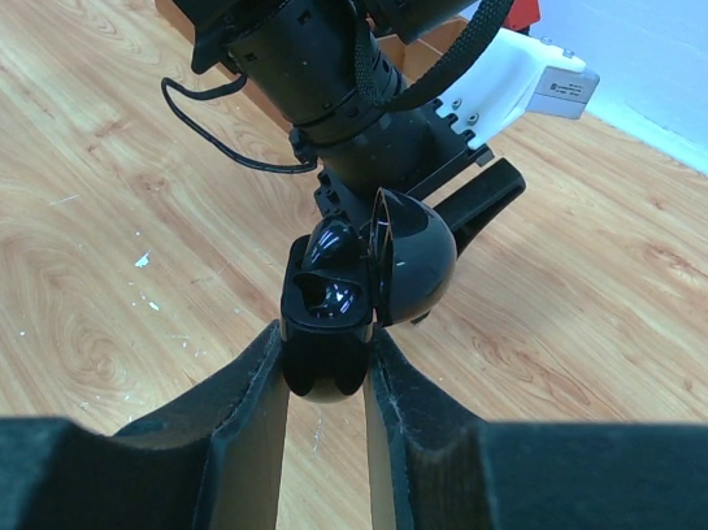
Input: Give me the range from the camera to the black case at column 329, row 317. A rough figure will do.
Output: It's about 11 cm away.
Input: What distance separates the lid at column 411, row 260 from the camera? A rough figure will do.
Output: Maybe 10 cm.
Input: Is point column 192, row 144 set back farther from the camera than point column 137, row 229?
Output: Yes
